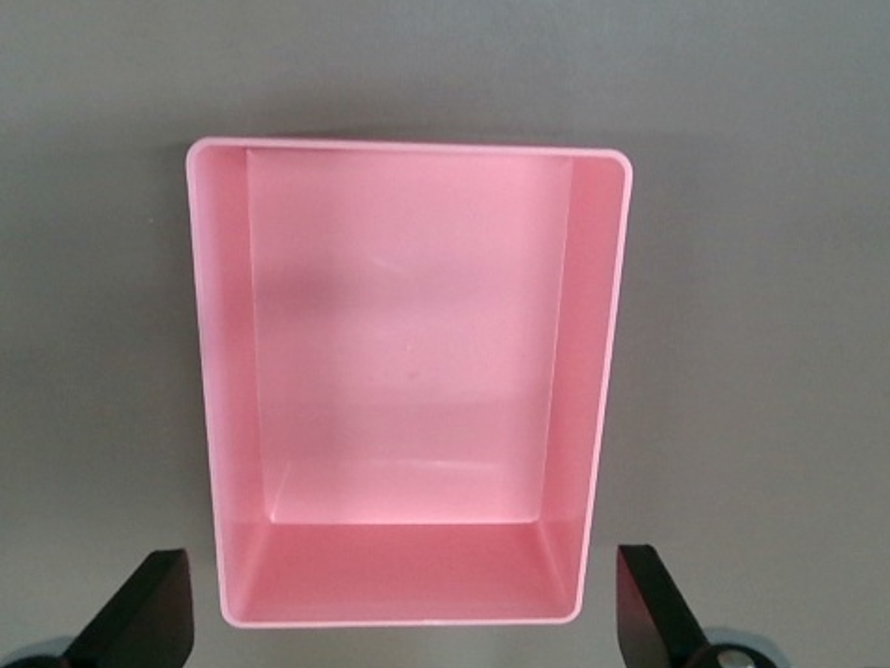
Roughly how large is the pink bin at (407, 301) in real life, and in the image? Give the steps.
Physical size ≈ 32.4 cm
Edge pixels: (408, 144), (408, 622)
Size in the image = 622 − 144 = 478 px
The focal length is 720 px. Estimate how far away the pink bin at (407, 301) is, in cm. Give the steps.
Distance from the camera = focal length × physical size / size in the image = 720 × 32.4 / 478 = 48.8 cm
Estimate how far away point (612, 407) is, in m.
0.553
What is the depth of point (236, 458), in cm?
48.7
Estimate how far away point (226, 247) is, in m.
0.449
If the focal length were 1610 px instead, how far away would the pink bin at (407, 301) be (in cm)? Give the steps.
Distance from the camera = focal length × physical size / size in the image = 1610 × 32.4 / 478 = 109.1 cm
